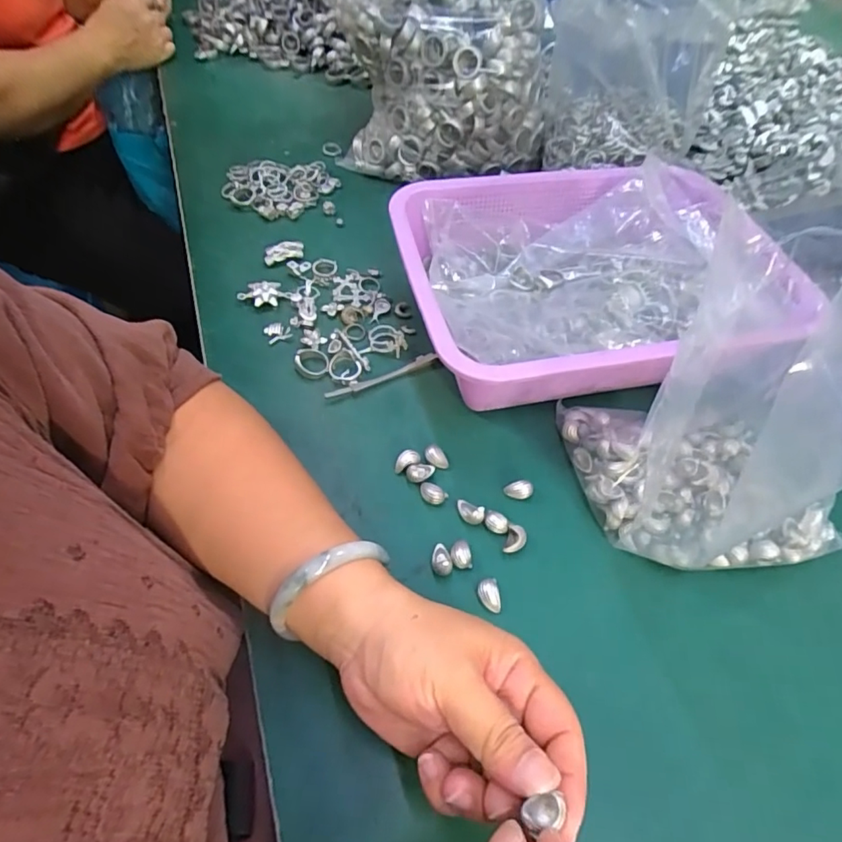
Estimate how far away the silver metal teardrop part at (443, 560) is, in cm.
33.2
